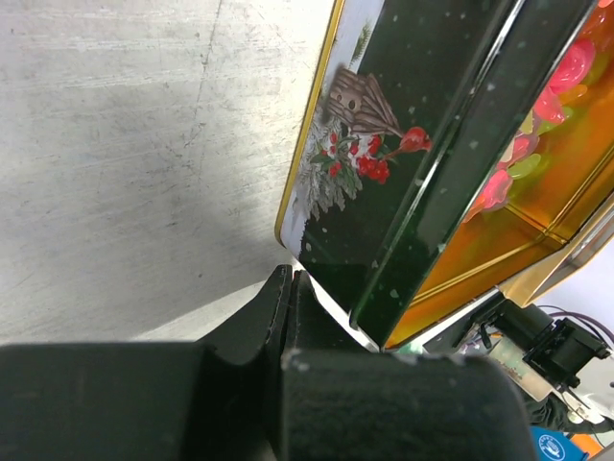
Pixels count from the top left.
Operator: is the point at 163,41 closer than 7 inches to the camera
Robot: Yes.
Operator: Checking: how far is the point at 566,215 from my camera right now? Use inches. Round it. Just the number.
Robot: 9
Operator: camera to the point at 27,312 distance pls
Use inches. Round it. Just the number.
Robot: 4
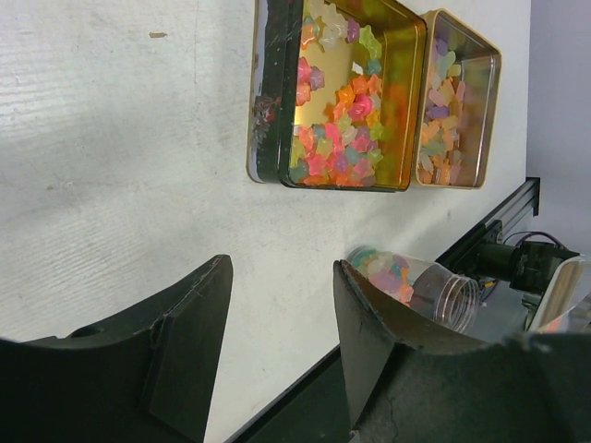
Operator: is the point at 114,411 closer than 1 inch to the camera
Robot: No.
Operator: Checking: how far is the point at 235,149 from my camera right now? Use inches. Round it. Just the number.
Robot: 12
Operator: camera to the point at 154,273 distance pls
Use inches. Round it. Just the number.
Robot: 11
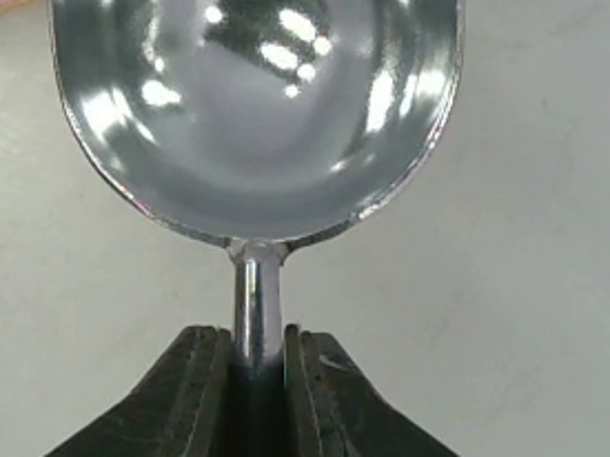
Operator: is the point at 602,402 closer than 7 inches to the camera
Robot: No.
Operator: Checking: how far is the point at 258,61 from my camera right now? Use inches. Round it. Just the number.
Robot: 5
Operator: camera to the point at 249,325 distance pls
Use inches. Round it. Just the number.
Robot: 5
